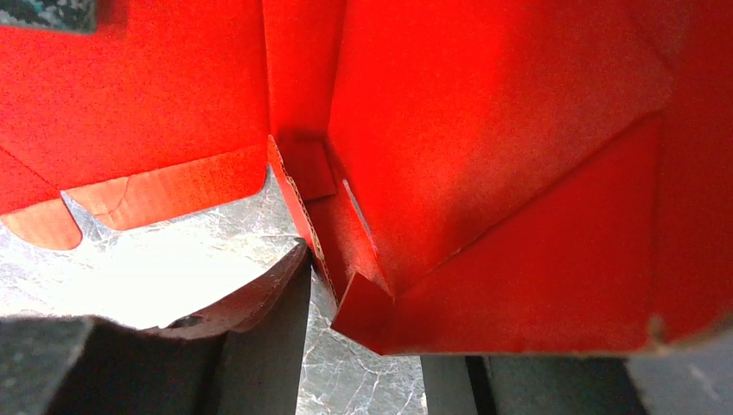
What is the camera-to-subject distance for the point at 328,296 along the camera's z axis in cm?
14.7

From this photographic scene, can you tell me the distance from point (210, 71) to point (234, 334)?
0.081 m

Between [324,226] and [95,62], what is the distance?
0.086 m

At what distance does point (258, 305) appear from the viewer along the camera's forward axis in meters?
0.085

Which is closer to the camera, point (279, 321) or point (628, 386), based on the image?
point (628, 386)

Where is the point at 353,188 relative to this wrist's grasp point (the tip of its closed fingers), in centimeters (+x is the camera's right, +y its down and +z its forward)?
(-0.3, -2.5, -0.2)

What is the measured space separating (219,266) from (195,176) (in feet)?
0.130

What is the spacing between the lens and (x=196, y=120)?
0.125 metres

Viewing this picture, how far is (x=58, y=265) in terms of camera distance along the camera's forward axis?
15.7cm

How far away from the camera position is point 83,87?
0.320 feet

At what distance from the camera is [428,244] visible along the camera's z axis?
10.1 cm

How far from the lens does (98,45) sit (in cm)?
8.9

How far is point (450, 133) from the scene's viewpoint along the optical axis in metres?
0.075

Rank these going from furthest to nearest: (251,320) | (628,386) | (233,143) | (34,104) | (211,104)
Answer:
(233,143) → (211,104) → (34,104) → (251,320) → (628,386)

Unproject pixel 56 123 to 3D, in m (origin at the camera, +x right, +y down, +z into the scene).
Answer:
(-0.087, -0.024, 0.104)

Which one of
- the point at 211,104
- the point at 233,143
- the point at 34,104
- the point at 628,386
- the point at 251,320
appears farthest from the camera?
the point at 233,143

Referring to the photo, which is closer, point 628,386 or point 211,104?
point 628,386

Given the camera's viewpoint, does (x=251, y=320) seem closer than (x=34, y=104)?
Yes

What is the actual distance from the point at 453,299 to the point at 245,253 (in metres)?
0.106

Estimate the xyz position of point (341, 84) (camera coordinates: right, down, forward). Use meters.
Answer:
(-0.008, -0.042, 0.125)

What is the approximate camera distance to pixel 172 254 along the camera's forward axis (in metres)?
0.160

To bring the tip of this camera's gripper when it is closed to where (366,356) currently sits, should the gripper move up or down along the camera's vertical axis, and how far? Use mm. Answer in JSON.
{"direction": "down", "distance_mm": 45}

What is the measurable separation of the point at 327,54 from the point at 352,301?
80 millimetres

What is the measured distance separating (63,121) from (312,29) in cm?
7.6

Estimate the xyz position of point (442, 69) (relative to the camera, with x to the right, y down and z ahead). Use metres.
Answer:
(0.015, -0.027, 0.072)

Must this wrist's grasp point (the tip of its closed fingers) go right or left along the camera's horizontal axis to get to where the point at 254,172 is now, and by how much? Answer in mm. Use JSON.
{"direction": "left", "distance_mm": 45}

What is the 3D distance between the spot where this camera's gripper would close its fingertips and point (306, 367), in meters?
0.054
